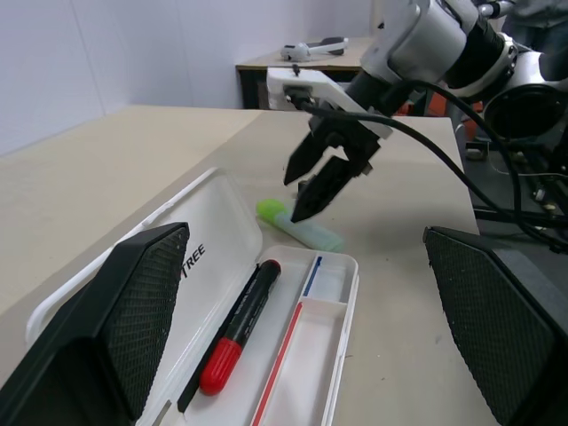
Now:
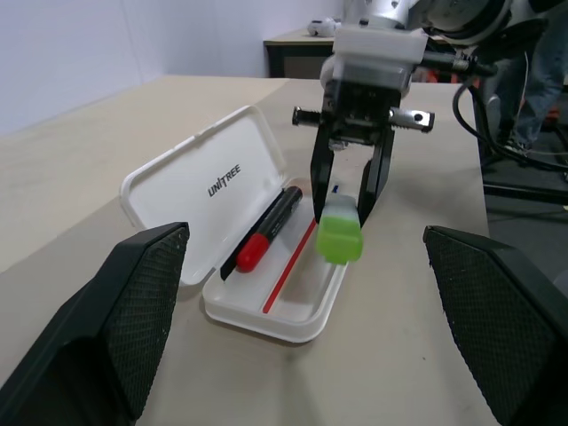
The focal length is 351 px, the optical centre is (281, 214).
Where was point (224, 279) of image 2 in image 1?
[182, 411]
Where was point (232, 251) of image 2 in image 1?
[194, 371]
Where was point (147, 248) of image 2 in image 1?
on the gripper
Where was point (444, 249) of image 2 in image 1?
on the gripper
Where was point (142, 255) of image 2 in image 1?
on the gripper
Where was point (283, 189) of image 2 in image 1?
[258, 265]
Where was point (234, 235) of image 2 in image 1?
[197, 341]
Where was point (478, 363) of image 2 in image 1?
on the gripper
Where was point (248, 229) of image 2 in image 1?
[214, 331]
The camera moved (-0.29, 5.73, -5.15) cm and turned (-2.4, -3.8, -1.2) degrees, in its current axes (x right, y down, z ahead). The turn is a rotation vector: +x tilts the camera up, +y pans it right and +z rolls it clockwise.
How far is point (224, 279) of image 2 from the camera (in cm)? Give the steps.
Match in image 1: (182, 411)
Lens distortion: small
With the camera's turn undone = (182, 411) rotated by (2.4, 3.8, 1.2) degrees = (205, 387)
Parallax in y = 387 - 279 = 108 px
Pixels from centre = 387 - 214 = 173 px
Depth = (focal length · move down - pixels from centre · move ahead) / parallax = (351 · 5.73 - 173 · (-5.15)) / 108 = (2011.23 - (-890.95)) / 108 = 2902.18 / 108 = 26.9 cm
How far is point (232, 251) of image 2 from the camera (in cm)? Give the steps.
Match in image 1: (194, 371)
Lens distortion: small
With the camera's turn undone = (194, 371) rotated by (2.4, 3.8, 1.2) degrees = (217, 350)
Parallax in y = 350 - 251 = 99 px
Pixels from centre = 350 - 214 = 136 px
Depth = (focal length · move down - pixels from centre · move ahead) / parallax = (351 · 5.73 - 136 · (-5.15)) / 99 = (2011.23 - (-700.4)) / 99 = 2711.63 / 99 = 27.4 cm
